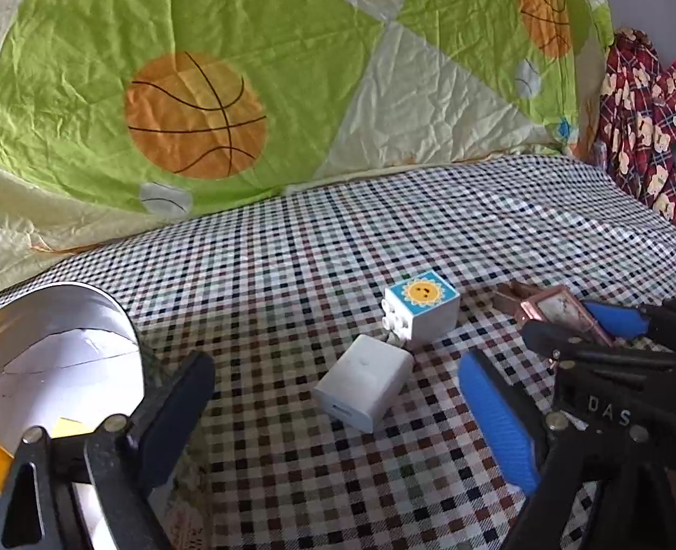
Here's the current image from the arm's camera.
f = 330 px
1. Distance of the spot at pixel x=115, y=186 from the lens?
320 millimetres
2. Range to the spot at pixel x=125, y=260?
331 millimetres
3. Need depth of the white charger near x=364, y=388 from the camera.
162 millimetres
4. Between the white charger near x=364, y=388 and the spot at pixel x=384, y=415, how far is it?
20 millimetres
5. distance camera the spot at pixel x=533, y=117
428 millimetres
